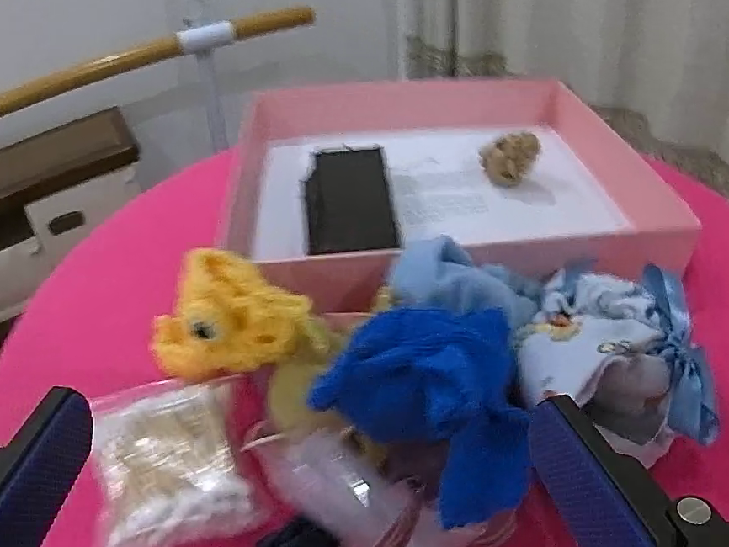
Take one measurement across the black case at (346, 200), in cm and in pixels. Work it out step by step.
True size: about 6.3 cm
Opposite edges: (303, 205), (391, 196)
Apparent size = sqrt((391 - 303)^2 + (205 - 196)^2) = 88 px
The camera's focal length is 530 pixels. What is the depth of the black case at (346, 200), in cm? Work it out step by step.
Distance from the camera = focal length * true size / apparent size = 530 * 6.3 / 88 = 37.9 cm
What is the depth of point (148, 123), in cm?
158.5
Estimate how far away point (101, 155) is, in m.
1.234
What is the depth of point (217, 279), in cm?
25.6
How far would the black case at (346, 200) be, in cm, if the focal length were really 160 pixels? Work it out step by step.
Distance from the camera = focal length * true size / apparent size = 160 * 6.3 / 88 = 11.5 cm
